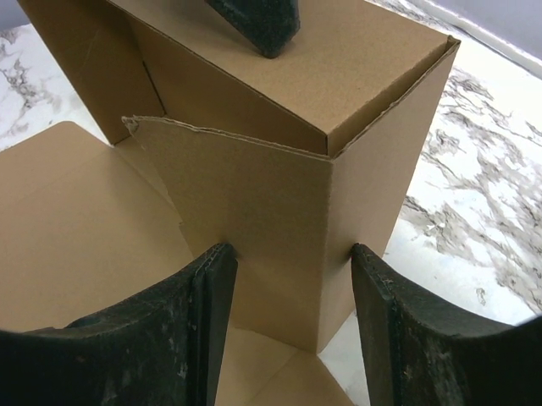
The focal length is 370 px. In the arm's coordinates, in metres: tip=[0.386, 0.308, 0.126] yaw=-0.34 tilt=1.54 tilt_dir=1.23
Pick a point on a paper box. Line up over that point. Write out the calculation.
Paper box: pixel (285, 179)
Spot straight below the gripper: (291, 251)
Error right in the picture ≈ -0.001 m
Error up in the picture ≈ -0.012 m (measured in the arm's xy plane; from this camera angle, the point appears above the landing spot)
Picture right, in the arm's axes = (cos(yaw), sin(yaw)) = (cos(-0.34), sin(-0.34)) = (0.943, -0.333)
Picture up, in the arm's axes = (-sin(yaw), cos(yaw)) = (0.333, 0.943)
Move = error right · picture right + error up · picture up = -0.001 · (0.943, -0.333) + (-0.012) · (0.333, 0.943) = (-0.005, -0.011) m
Target = tip + move = (0.386, 0.308) + (-0.005, -0.011) = (0.381, 0.297) m
Length of the move = √((-0.005)² + (-0.011)²) = 0.012 m
Lined up before the move (within 0.02 m)? 0.012 < 0.02, so yes
